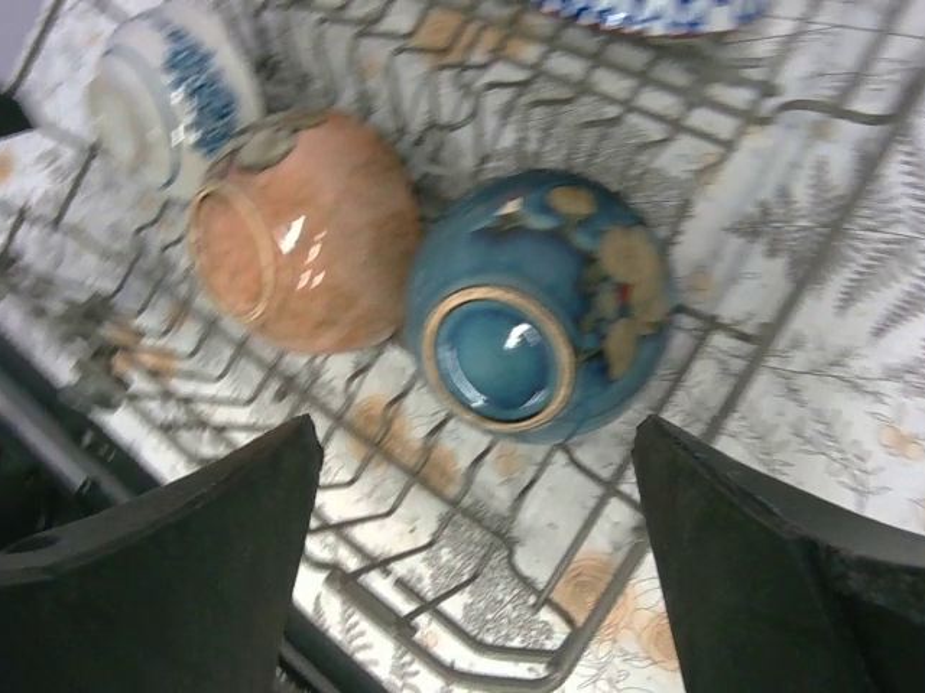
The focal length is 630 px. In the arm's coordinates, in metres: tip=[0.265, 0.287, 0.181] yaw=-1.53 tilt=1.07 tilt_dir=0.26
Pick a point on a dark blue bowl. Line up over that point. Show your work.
Dark blue bowl: pixel (542, 295)
Where the gripper would land: (579, 436)
Gap right in the picture ~ -0.003 m
Gap up in the picture ~ 0.050 m
Picture right, in the arm's axes = (cos(yaw), sin(yaw)) = (cos(-1.53), sin(-1.53)) = (0.041, -0.999)
Picture up, in the arm's axes = (-sin(yaw), cos(yaw)) = (0.999, 0.041)
Move = gap right * picture right + gap up * picture up = -0.003 * (0.041, -0.999) + 0.050 * (0.999, 0.041) = (0.050, 0.005) m
Target = tip + move = (0.265, 0.287) + (0.050, 0.005) = (0.315, 0.292) m
Distance to move = sqrt(0.050**2 + 0.005**2) = 0.050 m
Lined up before the move (within 0.02 m)? 0.050 >= 0.02, so no
